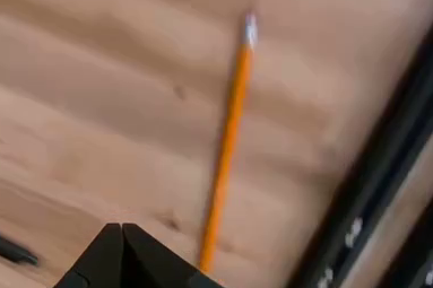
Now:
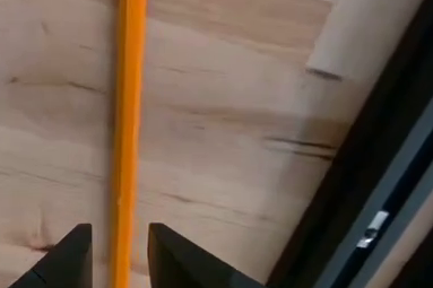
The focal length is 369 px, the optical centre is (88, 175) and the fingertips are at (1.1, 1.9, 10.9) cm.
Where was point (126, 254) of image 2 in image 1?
[214, 233]
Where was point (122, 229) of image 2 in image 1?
[214, 217]
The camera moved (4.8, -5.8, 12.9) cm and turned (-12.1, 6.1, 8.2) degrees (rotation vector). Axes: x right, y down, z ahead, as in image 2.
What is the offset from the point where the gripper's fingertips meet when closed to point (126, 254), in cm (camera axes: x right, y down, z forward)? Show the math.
In image 1: (214, 233)
Lens distortion: small
With the camera's turn undone = (214, 233) rotated by (12.1, -6.1, -8.2) degrees = (172, 139)
Parallax in y = 139 - 254 = -115 px
Pixels from centre = 139 - 175 = -36 px
Depth = (focal length * move down - pixels from centre * move ahead) / parallax = (369 * (-5.8) - (-36) * 12.9) / (-115) = (-2140.2 - (-464.4)) / (-115) = -1675.8 / (-115) = 14.6 cm
Right of the camera = (x - centre x) * depth / focal length = (126 - 88) * 14.6 / 369 = 1.5 cm
Down from the camera = (y - centre y) * depth / focal length = (254 - 175) * 14.6 / 369 = 3.1 cm
From the fingertips = (right, down, depth) - fingertips = (1.5, 3.1, 14.6) - (1.1, 1.9, 10.9) = (0.4, 1.2, 3.7) cm
Between the fingers? no
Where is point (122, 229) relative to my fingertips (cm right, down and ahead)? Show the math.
In image 1: (214, 217)
Lens distortion: small
With the camera's turn undone = (214, 217) rotated by (12.1, -6.1, -8.2) degrees = (171, 124)
Parallax in y = 124 - 229 = -105 px
Pixels from centre = 124 - 175 = -51 px
Depth = (focal length * move down - pixels from centre * move ahead) / parallax = (369 * (-5.8) - (-51) * 12.9) / (-105) = (-2140.2 - (-657.9)) / (-105) = -1482.3 / (-105) = 14.1 cm
Right of the camera = (x - centre x) * depth / focal length = (122 - 88) * 14.1 / 369 = 1.3 cm
Down from the camera = (y - centre y) * depth / focal length = (229 - 175) * 14.1 / 369 = 2.1 cm
From the fingertips = (right, down, depth) - fingertips = (1.3, 2.1, 14.1) - (1.1, 1.9, 10.9) = (0.2, 0.2, 3.2) cm
Between the fingers? no
